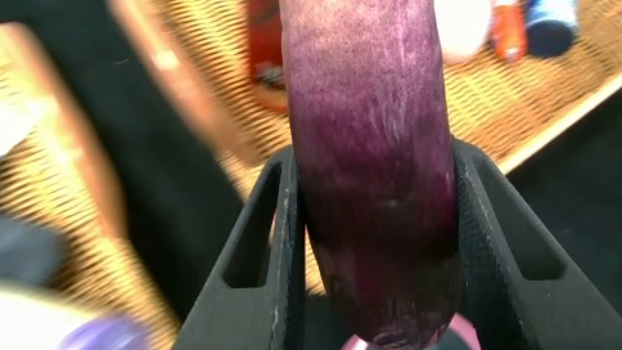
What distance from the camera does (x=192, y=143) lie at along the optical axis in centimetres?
31.3

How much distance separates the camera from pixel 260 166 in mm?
245

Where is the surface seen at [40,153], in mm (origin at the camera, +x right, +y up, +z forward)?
(-179, 14, 287)

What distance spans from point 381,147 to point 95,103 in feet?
0.930

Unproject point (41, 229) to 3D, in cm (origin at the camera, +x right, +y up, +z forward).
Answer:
(-16.0, -3.3, 25.8)

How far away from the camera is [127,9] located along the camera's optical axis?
20.7cm

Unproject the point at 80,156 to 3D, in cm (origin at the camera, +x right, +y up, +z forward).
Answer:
(-9.7, 0.8, 18.1)

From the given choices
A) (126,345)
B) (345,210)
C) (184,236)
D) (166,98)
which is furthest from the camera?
(166,98)

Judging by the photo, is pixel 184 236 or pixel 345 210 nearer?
pixel 345 210

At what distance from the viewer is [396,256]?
10.4 cm

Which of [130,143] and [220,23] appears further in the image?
[220,23]

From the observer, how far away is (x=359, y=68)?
89 mm

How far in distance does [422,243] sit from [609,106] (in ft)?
1.331

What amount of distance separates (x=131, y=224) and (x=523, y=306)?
0.266 metres

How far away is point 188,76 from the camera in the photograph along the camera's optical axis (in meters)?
0.200

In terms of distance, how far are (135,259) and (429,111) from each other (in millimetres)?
240

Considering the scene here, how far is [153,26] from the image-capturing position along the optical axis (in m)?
0.203

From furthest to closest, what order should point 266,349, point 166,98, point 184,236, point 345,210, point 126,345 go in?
point 166,98 → point 184,236 → point 126,345 → point 345,210 → point 266,349

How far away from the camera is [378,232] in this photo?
0.102m

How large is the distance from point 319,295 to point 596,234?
0.792 ft

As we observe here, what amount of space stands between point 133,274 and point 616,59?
466 mm

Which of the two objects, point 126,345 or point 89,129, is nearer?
point 126,345

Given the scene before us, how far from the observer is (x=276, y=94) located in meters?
0.302
